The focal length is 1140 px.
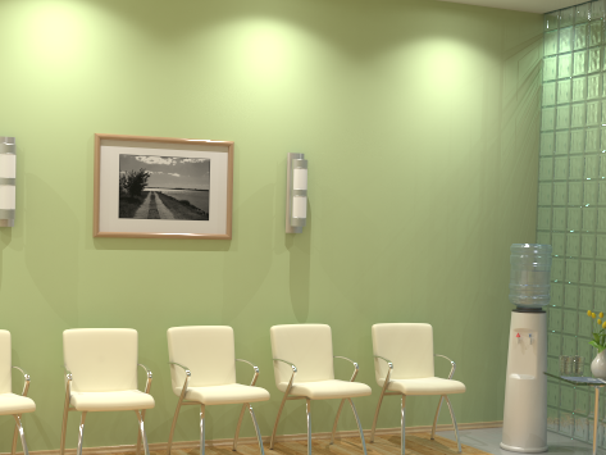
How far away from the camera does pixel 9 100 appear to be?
7.46 m

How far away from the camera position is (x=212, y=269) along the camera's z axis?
8071mm

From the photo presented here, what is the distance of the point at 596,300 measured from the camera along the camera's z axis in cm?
846

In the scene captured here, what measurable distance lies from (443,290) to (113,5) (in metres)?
3.29

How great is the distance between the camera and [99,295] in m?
7.73

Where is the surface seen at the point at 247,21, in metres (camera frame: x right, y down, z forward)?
(-0.39, -1.46, 8.15)

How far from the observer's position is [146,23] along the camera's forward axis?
25.7ft

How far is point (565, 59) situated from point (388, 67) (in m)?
1.45

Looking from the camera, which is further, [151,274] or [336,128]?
[336,128]

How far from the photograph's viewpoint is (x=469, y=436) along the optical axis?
8696 millimetres

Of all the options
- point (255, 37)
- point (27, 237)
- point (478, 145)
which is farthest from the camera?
point (478, 145)

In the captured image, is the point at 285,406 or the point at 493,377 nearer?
the point at 285,406

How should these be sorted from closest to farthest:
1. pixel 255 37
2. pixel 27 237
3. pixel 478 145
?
pixel 27 237, pixel 255 37, pixel 478 145

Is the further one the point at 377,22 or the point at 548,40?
the point at 548,40

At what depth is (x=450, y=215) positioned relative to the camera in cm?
889

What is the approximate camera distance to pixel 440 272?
29.1 feet

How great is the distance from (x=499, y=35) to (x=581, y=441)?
10.6 ft

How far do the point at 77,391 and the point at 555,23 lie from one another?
15.5ft

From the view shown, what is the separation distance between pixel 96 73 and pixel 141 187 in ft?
2.68

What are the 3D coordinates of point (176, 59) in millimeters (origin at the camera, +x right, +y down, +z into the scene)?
(-873, -1155, 7931)

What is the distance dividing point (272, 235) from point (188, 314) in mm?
846

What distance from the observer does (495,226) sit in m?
9.07

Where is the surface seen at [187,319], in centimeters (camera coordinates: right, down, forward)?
(-81, 65, 799)
